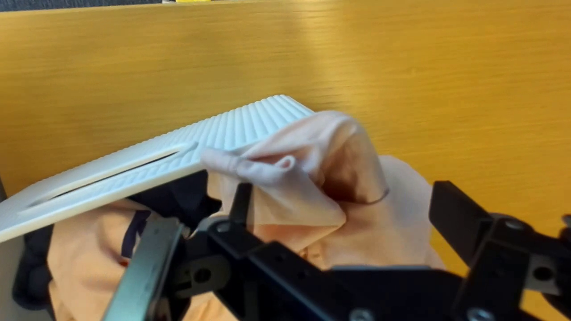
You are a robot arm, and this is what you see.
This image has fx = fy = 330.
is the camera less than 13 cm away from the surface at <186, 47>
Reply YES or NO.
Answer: NO
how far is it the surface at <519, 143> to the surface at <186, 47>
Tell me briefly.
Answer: Around 37.1 cm.
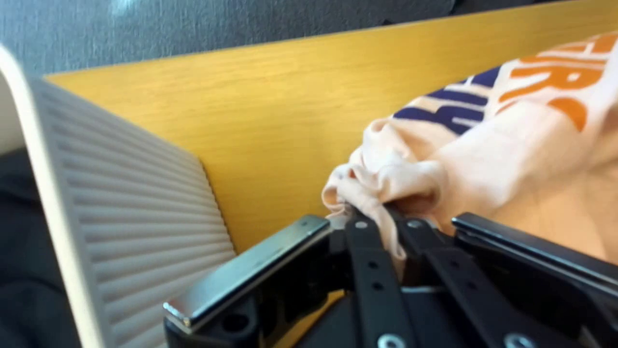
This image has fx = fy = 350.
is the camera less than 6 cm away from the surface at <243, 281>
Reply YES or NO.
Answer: NO
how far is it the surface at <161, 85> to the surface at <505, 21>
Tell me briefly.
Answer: Around 27.3 cm.
